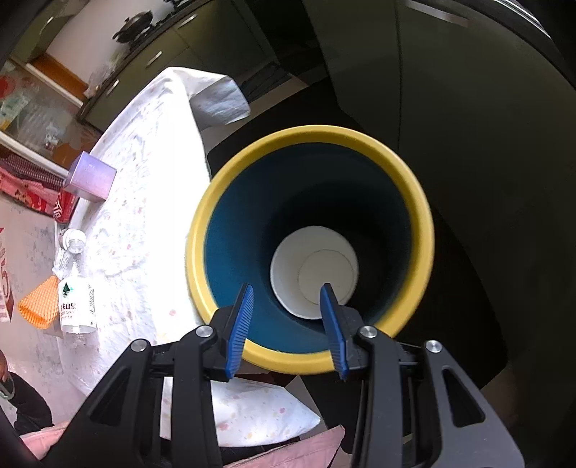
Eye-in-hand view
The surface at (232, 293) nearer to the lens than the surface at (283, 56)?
Yep.
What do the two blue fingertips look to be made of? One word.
Plastic
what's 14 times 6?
It's 84.
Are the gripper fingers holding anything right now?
No, nothing's gripped.
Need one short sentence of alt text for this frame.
A robot gripper hovers near a round yellow-rimmed container with a white disc-shaped item inside, beside a white-covered table in a kitchen.
